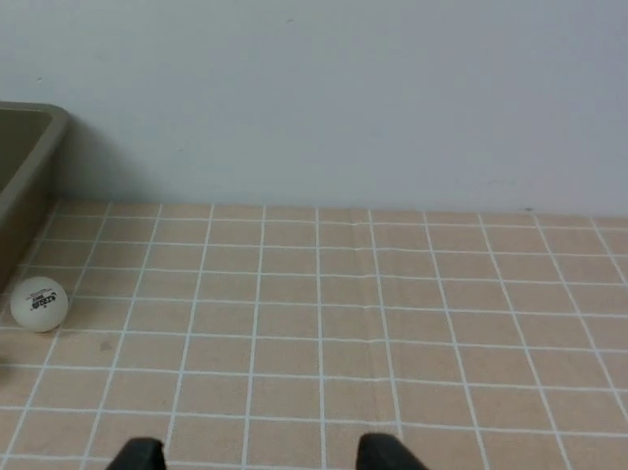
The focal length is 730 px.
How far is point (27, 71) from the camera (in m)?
0.614
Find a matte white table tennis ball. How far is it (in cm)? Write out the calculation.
Location: (38, 296)
Opposite edges: (10, 304), (67, 304)
Size in pixels = 67 - 10 = 57 px
Physical size ~ 3.9 cm
Depth = focal length * physical size / size in pixels = 730 * 3.9 / 57 = 49.9 cm
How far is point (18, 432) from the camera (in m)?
0.458
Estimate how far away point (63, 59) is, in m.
0.604
